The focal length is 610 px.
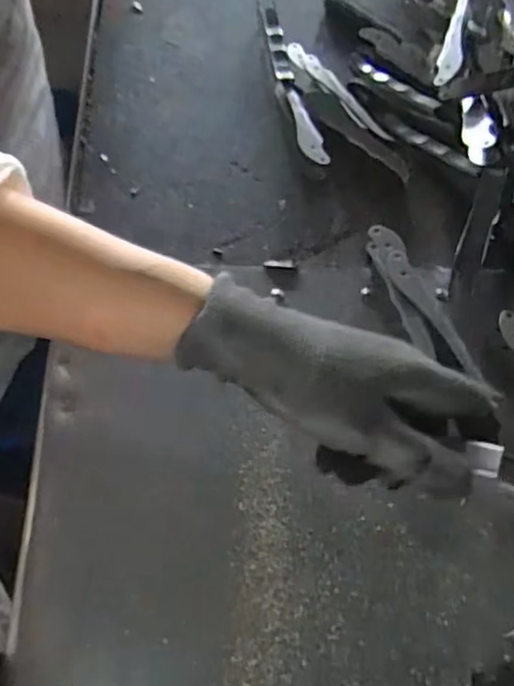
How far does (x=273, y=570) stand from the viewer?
349 millimetres

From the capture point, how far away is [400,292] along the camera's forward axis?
1.443ft

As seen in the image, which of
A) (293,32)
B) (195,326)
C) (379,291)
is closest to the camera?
(195,326)

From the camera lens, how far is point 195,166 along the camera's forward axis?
0.528m

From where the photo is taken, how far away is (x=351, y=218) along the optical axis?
1.647 ft

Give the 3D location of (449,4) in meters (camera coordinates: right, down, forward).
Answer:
(0.185, -0.326, 0.596)

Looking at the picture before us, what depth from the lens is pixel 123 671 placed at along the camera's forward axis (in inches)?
12.45

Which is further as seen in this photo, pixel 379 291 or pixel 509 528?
pixel 379 291

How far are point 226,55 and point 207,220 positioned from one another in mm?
223

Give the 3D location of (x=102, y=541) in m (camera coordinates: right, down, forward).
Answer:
(-0.090, 0.115, 0.348)

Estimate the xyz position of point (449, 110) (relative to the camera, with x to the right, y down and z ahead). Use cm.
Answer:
(16.9, -20.4, 54.3)

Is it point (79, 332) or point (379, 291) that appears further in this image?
point (379, 291)

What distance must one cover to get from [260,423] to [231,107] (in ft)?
1.082

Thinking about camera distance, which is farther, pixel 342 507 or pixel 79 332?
pixel 342 507

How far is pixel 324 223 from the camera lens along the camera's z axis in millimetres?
499

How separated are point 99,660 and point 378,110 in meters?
0.493

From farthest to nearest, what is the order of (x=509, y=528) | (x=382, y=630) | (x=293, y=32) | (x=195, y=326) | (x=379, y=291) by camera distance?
(x=293, y=32) > (x=379, y=291) > (x=509, y=528) > (x=382, y=630) > (x=195, y=326)

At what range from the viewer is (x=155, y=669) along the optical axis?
31.8cm

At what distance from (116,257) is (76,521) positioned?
0.538 ft

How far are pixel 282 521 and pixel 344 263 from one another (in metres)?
0.211

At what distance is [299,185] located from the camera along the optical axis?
518 millimetres

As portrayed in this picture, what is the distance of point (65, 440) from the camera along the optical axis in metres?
0.382

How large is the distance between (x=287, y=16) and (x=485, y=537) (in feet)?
1.780
